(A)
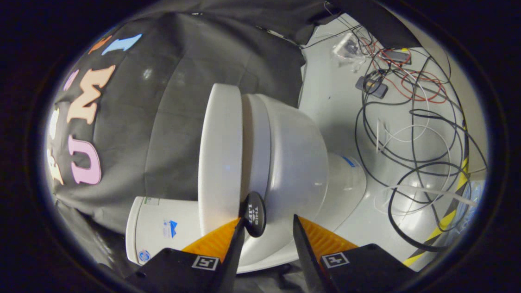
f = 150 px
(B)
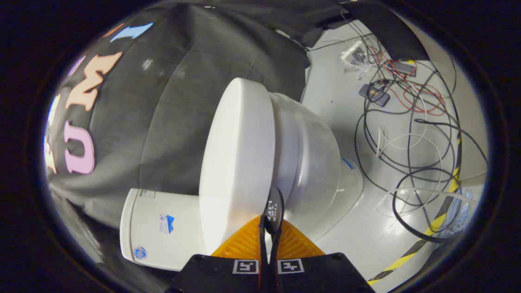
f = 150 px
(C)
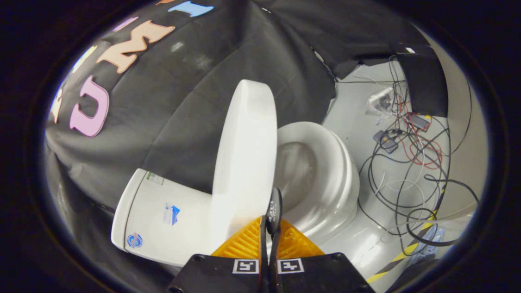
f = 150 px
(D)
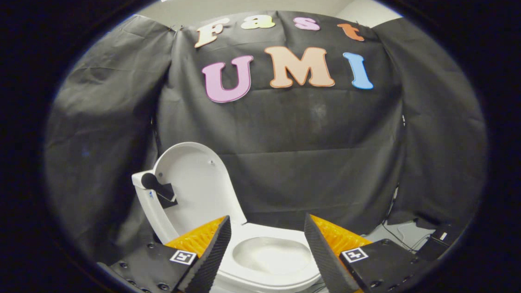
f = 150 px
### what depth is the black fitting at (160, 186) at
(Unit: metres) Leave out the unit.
0.329

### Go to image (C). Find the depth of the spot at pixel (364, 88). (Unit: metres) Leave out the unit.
0.775

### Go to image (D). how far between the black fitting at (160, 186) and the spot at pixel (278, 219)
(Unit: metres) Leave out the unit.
0.706

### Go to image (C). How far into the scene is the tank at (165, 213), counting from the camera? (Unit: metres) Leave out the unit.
0.344

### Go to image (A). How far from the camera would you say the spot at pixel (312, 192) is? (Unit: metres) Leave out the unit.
0.166

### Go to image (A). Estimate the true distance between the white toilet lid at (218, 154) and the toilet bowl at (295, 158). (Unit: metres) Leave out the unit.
0.082

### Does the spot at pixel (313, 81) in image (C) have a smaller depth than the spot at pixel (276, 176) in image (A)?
no

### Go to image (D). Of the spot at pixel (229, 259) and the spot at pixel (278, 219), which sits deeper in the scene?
spot at pixel (278, 219)

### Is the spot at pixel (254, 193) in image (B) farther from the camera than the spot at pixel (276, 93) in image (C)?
no

